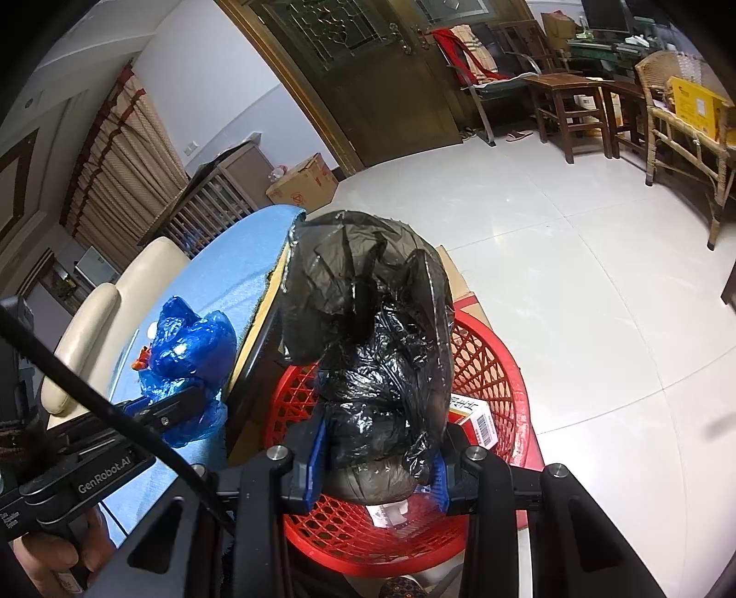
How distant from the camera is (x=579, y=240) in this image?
885 mm

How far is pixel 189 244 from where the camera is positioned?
2.20 meters

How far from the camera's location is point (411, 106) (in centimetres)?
179.3

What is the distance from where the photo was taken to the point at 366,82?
1673 mm

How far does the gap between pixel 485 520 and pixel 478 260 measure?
1.16 m

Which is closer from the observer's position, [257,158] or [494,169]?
[494,169]

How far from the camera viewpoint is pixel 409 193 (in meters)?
1.71

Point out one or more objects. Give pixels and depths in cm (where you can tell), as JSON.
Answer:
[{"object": "red basket", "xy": [488, 367]}, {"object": "crumpled black plastic bag", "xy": [368, 322], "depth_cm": 9.7}, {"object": "cream chair", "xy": [105, 317]}, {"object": "blue bag", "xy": [188, 350]}, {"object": "white tiled floor", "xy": [574, 276], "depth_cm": 81.4}]

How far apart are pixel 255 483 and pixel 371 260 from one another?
78mm

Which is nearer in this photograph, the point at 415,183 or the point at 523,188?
the point at 523,188

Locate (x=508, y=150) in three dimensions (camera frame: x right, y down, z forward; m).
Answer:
(0.961, -1.229, 1.538)

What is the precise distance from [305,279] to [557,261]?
3.616 feet

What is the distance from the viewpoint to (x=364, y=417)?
9.4 centimetres

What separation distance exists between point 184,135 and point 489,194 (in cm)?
288.3

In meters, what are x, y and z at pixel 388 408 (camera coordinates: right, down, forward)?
(0.006, 0.028, 0.094)

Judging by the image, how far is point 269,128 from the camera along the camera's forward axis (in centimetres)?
201.6

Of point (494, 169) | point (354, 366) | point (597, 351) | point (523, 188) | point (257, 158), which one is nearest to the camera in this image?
point (354, 366)

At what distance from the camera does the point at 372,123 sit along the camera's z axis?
6.594 ft
